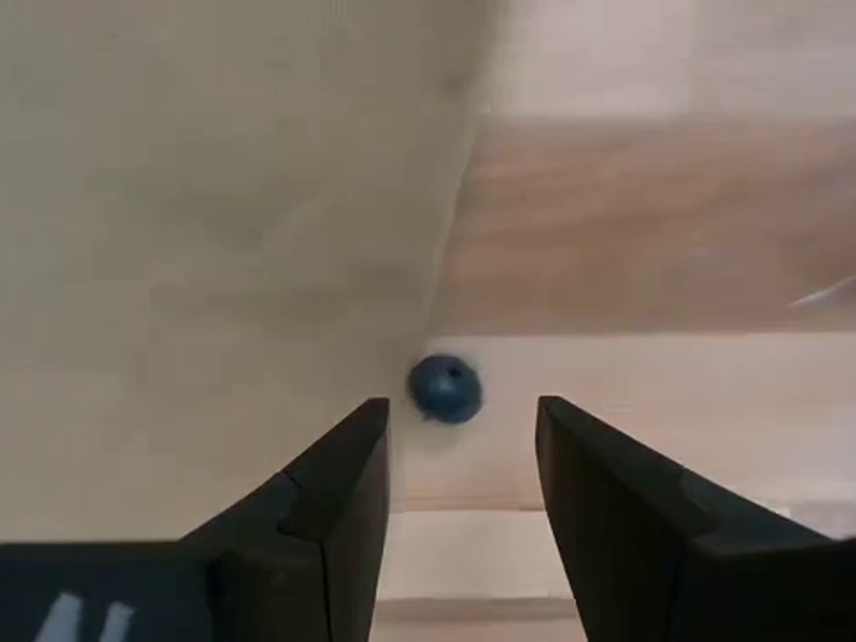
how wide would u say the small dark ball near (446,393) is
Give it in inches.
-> 0.6 in
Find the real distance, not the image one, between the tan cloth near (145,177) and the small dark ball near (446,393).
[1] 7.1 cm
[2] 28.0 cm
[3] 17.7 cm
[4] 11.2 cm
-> [1]
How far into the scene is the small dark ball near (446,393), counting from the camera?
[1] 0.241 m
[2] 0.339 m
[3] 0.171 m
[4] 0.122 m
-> [4]
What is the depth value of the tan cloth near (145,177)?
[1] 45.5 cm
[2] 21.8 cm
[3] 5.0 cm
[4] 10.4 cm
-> [4]
